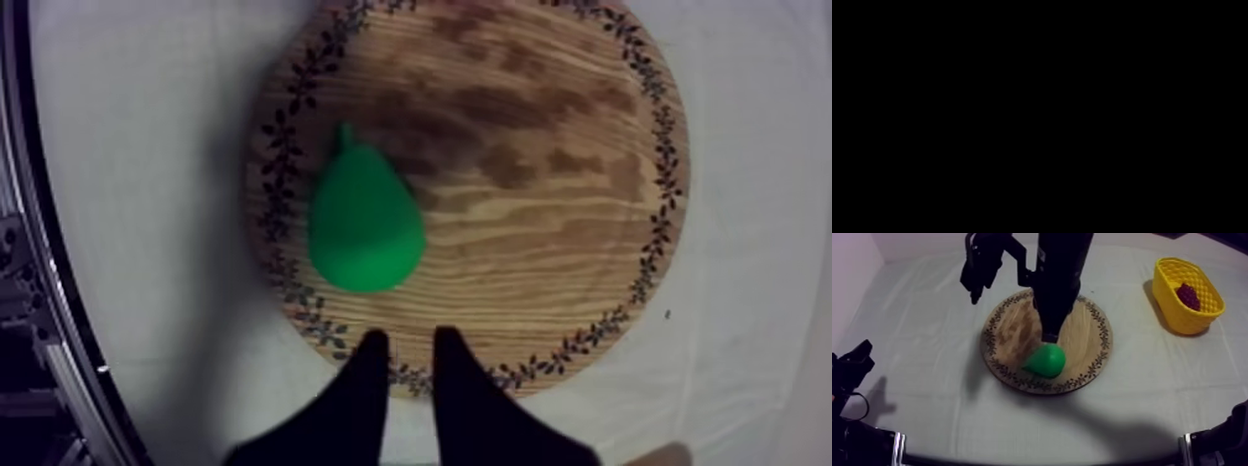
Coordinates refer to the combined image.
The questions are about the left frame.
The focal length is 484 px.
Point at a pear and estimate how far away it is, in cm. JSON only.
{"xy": [363, 223], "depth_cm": 23.7}
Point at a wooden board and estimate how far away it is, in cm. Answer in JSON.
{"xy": [545, 186], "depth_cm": 30.5}
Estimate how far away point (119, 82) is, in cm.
23.1
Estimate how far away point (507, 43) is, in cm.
27.4
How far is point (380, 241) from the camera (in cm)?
23.8
